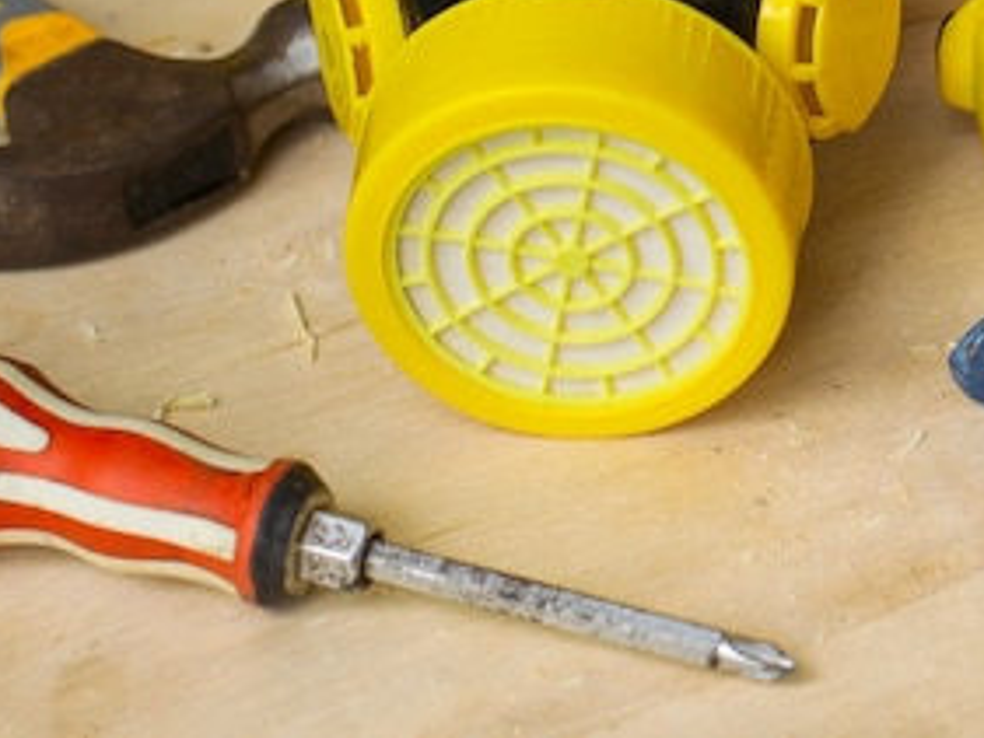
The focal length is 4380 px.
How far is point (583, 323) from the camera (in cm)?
79.3
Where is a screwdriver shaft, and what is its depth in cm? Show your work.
Location: (516, 596)
Edge pixels: (299, 540), (793, 669)
Apparent span = √((793 − 299)² + (669 − 540)²) = 511 px
True span ≈ 8.9 cm
Depth = focal length × true span ÷ apparent span = 4380 × 8.9 ÷ 511 = 76.3 cm
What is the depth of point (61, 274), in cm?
84.2
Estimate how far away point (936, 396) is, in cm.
80.6
